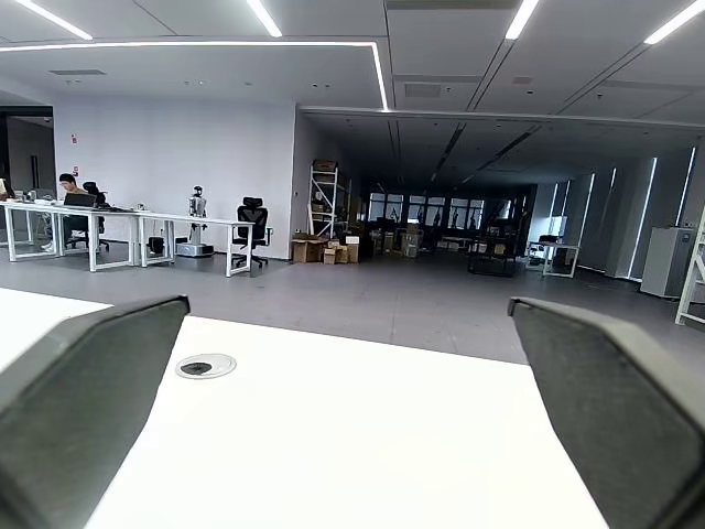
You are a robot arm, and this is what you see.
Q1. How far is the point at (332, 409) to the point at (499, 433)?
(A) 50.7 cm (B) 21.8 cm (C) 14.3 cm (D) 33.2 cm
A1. C

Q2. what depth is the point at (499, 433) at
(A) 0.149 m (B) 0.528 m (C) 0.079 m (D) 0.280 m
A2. D

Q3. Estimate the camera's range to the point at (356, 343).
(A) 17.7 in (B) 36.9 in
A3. A

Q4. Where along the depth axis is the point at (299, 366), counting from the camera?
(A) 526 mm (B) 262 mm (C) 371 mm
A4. C

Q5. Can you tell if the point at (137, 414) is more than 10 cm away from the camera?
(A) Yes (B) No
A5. B

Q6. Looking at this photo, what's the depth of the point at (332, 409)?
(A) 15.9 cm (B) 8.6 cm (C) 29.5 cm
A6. C

